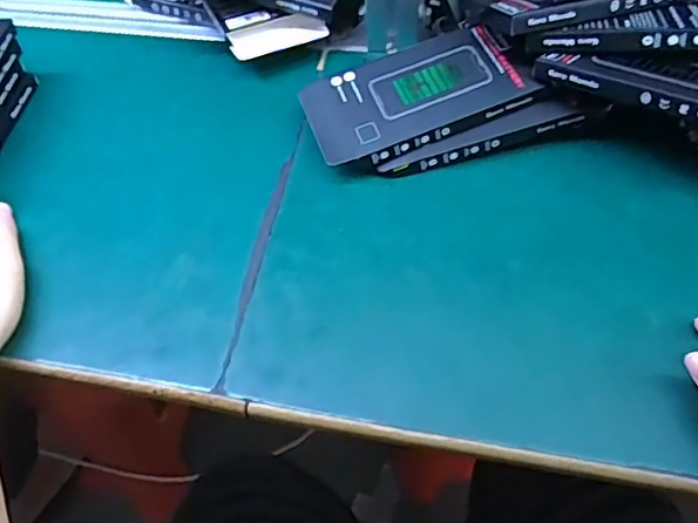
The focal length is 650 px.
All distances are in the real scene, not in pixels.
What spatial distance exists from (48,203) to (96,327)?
0.365 ft

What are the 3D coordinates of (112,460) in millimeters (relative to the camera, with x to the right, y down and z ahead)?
(-318, 265, 891)

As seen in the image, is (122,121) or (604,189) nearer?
(604,189)

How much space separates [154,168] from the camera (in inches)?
18.18

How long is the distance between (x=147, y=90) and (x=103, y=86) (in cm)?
3.7

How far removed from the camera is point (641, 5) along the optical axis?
427mm

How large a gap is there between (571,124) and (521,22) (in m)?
0.079

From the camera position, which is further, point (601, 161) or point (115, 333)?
point (601, 161)

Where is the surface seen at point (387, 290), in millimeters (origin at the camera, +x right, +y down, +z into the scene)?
(23, 17, 396)

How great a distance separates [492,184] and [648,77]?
114 mm

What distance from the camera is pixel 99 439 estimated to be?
88.8cm

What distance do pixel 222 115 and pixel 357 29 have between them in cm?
13.0

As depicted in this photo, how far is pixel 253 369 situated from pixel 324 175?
14.2cm

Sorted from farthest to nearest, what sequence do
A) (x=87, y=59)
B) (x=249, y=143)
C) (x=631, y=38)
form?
(x=87, y=59)
(x=249, y=143)
(x=631, y=38)

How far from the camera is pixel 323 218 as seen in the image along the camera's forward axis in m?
0.425

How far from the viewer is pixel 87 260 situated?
0.417 m

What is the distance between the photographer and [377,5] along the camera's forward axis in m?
0.477

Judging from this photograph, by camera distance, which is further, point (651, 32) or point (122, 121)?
point (122, 121)

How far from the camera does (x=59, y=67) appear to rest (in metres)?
0.522

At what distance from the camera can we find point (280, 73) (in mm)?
505

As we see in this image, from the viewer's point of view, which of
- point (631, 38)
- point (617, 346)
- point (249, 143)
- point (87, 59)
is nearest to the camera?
point (617, 346)

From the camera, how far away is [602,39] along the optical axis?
0.414m

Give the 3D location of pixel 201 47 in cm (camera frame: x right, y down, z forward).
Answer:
(-12.3, -17.8, 53.0)
